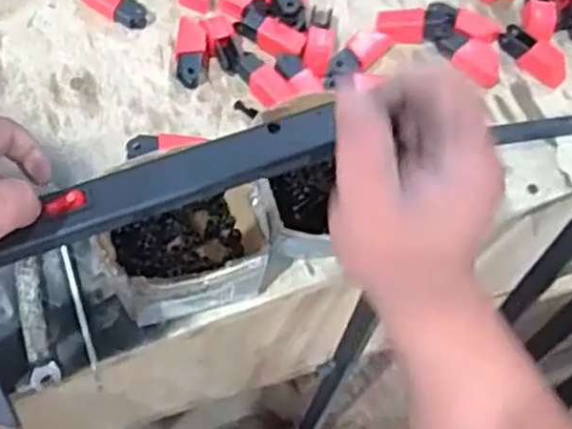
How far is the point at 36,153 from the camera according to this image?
42.4cm

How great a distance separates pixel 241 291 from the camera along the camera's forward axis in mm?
718

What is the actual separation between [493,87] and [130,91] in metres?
0.441

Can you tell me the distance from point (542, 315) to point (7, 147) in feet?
2.864

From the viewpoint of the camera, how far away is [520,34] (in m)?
0.930

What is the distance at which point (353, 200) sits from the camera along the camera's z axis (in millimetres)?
363

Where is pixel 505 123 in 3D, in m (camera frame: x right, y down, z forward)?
(0.253, -0.111, 0.894)

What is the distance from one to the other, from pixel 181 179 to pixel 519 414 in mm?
210

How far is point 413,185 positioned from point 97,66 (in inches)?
22.37

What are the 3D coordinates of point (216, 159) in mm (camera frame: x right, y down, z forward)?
(-43, -34, 443)

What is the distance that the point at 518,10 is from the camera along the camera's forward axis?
3.219ft

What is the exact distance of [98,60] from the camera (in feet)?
2.730

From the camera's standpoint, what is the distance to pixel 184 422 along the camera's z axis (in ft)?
4.608

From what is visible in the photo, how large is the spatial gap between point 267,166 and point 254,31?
0.455 m

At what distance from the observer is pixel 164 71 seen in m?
0.840

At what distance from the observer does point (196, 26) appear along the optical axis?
834mm

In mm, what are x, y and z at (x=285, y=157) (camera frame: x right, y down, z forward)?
(-1, -35, 450)

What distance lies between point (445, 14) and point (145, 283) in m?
0.511

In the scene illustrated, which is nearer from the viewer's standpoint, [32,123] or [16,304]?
[16,304]
